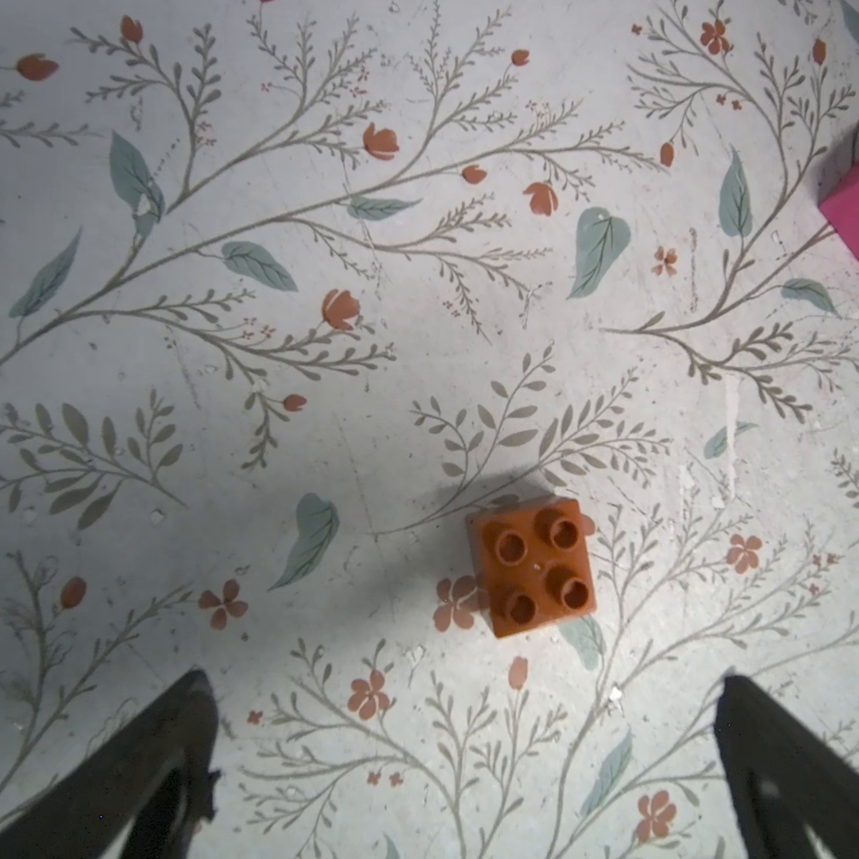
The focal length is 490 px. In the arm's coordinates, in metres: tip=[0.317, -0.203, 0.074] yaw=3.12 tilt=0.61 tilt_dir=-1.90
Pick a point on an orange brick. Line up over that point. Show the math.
Orange brick: pixel (533, 567)
Going straight down, the gripper lands at: (443, 619)
Gap right in the picture ≈ 0.024 m
Gap up in the picture ≈ 0.017 m
Picture right, in the arm's axes = (cos(yaw), sin(yaw)) = (cos(3.12), sin(3.12)) = (-1.000, 0.022)
Picture up, in the arm's axes = (-sin(yaw), cos(yaw)) = (-0.022, -1.000)
Move = gap right × picture right + gap up × picture up = 0.024 × (-1.000, 0.022) + 0.017 × (-0.022, -1.000) = (-0.024, -0.016) m
Goal = tip + move = (0.317, -0.203) + (-0.024, -0.016) = (0.293, -0.219) m
Distance to move = √((-0.024)² + (-0.016)²) = 0.029 m
Already lined up (within 0.02 m)? 0.029 ≥ 0.02, so no
